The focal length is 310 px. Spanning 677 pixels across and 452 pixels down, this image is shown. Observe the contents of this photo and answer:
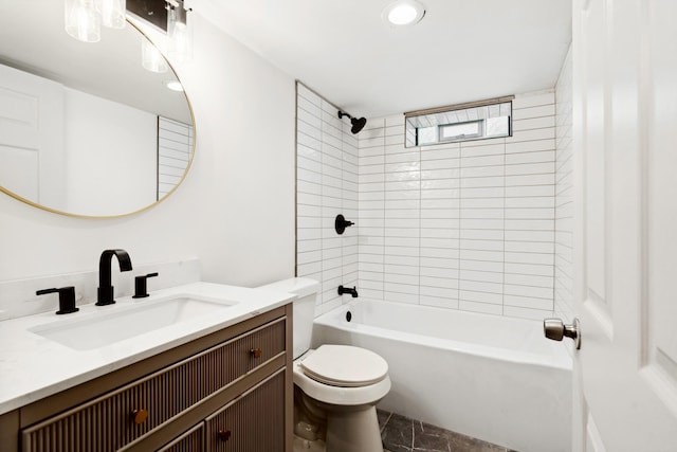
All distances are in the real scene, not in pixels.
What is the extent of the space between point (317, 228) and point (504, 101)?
1815mm

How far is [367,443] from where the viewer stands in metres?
1.54

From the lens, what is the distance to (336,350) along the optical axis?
180 cm

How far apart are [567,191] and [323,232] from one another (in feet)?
5.48

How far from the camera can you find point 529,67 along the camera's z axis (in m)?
2.04

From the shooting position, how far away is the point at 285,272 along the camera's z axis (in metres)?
2.12

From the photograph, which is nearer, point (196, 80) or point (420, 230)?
point (196, 80)

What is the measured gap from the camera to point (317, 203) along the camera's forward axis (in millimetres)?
2492

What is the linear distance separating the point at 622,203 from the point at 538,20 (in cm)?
161

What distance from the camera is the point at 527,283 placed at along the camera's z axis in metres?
2.46

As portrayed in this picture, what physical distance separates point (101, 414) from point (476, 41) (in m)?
2.21

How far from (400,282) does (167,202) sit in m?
2.16

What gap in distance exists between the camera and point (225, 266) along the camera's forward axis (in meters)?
1.68

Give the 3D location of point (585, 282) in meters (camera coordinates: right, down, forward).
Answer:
(0.56, 0.13, 0.71)

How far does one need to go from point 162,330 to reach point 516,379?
71.4 inches

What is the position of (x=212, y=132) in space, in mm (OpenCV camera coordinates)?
(-648, -477, 1604)

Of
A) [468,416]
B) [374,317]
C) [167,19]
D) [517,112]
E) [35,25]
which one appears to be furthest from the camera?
[374,317]

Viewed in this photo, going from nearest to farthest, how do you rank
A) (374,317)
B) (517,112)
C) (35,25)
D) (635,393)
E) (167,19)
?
(635,393), (35,25), (167,19), (517,112), (374,317)

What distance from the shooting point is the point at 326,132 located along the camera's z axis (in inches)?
102

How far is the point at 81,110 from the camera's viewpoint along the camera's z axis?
1.11 meters

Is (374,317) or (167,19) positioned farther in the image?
(374,317)

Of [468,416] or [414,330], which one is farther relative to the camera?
[414,330]

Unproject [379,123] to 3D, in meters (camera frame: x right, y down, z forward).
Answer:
(0.40, -1.00, 3.05)
